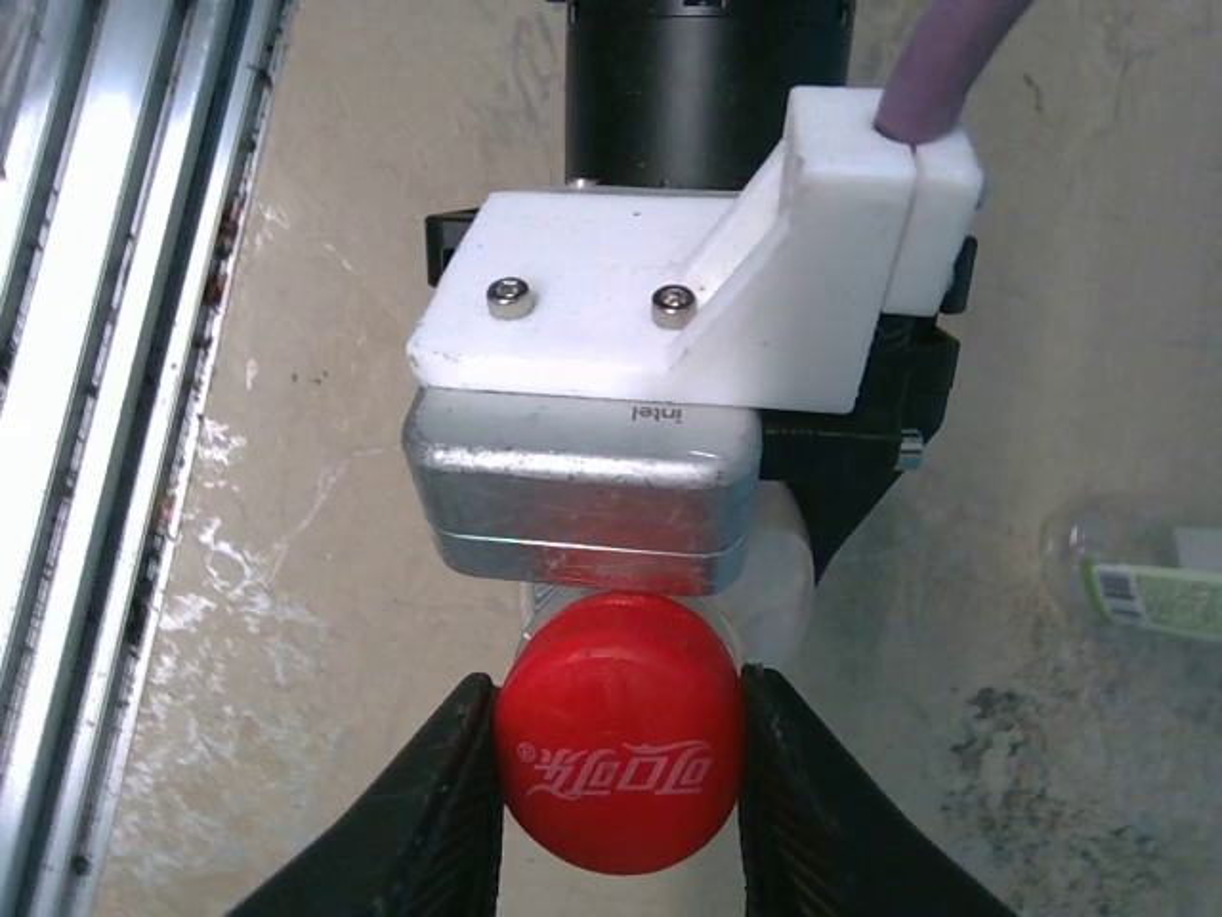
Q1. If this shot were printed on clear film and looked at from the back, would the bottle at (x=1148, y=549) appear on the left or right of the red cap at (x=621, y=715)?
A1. left

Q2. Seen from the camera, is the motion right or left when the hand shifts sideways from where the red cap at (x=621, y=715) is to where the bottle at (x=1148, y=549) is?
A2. right

